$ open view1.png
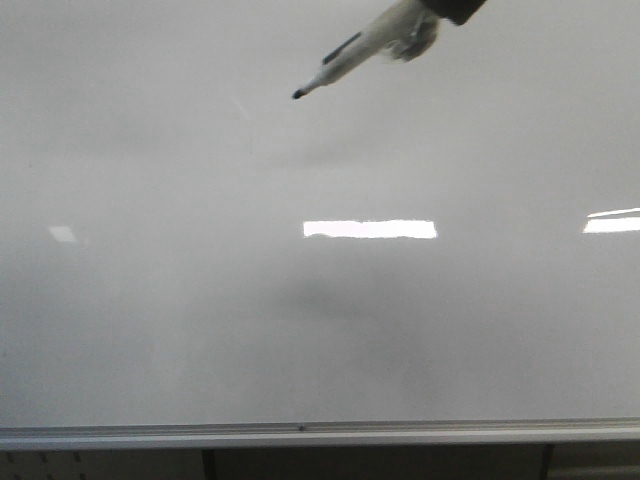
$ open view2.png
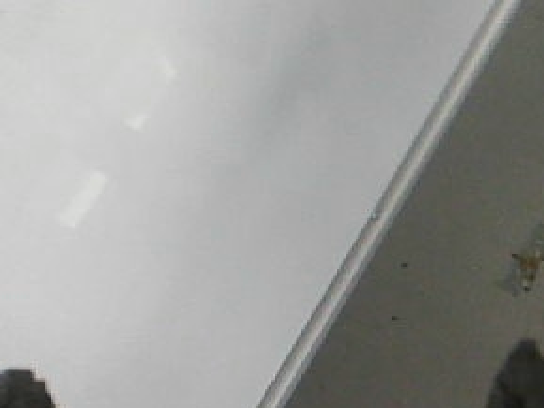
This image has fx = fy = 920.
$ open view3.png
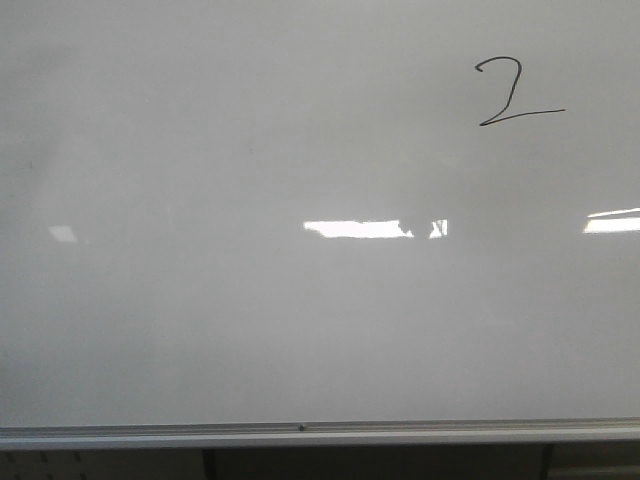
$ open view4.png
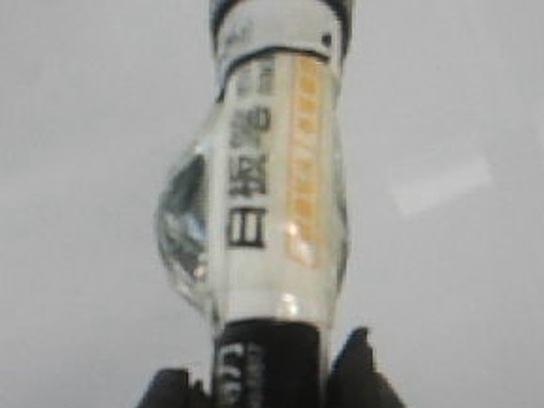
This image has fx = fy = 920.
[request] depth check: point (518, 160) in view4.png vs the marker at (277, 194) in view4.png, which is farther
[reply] Point (518, 160) in view4.png sits farther back.
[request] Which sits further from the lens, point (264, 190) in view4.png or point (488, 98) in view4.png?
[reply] My answer is point (488, 98) in view4.png.
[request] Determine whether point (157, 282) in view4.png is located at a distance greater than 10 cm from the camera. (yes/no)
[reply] Yes
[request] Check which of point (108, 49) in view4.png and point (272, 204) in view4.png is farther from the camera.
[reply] Farther: point (108, 49) in view4.png
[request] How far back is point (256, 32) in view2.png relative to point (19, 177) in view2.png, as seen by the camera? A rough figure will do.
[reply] Point (256, 32) in view2.png is farther by 6 cm.
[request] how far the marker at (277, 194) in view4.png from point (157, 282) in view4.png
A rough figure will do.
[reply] ~20 cm
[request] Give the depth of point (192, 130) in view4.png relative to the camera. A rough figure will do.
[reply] It's roughly 29 cm from the lens.
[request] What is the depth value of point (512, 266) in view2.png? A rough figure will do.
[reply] Close to 112 cm.
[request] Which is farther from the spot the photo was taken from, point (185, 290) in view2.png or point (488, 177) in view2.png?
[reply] Point (488, 177) in view2.png, I'd say.
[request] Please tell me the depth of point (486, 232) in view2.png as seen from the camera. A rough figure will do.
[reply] I'd say 114 cm.
